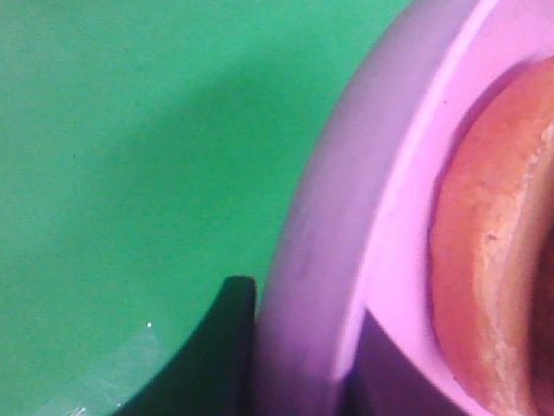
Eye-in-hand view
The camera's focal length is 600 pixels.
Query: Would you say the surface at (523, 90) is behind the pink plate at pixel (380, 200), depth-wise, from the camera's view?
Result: yes
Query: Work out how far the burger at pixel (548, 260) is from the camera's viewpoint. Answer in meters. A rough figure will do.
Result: 0.15 m
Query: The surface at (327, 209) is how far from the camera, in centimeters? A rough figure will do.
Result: 9 cm
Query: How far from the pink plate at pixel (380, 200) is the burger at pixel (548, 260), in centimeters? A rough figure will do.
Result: 9 cm
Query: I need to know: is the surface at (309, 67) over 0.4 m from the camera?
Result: no
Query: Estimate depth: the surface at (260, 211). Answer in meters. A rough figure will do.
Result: 0.33 m
